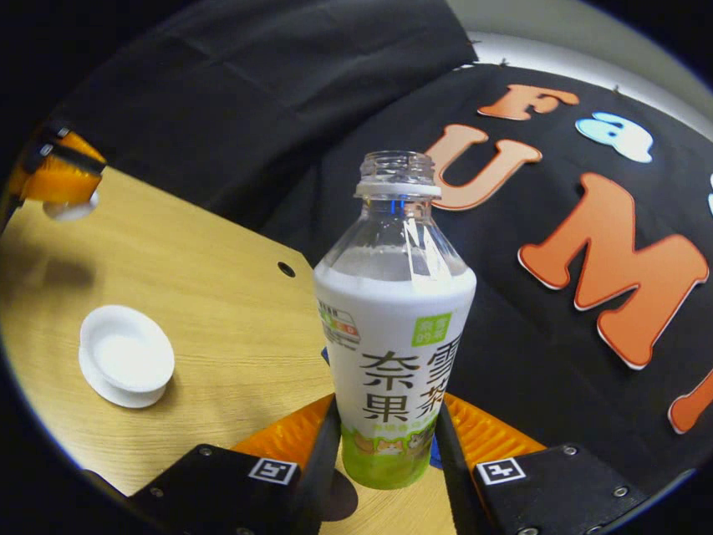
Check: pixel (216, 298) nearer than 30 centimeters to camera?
no
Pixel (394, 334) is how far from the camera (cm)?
7.1 centimeters
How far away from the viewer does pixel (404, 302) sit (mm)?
68 millimeters
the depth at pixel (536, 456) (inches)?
2.0 inches
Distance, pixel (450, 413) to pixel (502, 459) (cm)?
4.5 centimeters
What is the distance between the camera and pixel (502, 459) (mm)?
60 millimeters
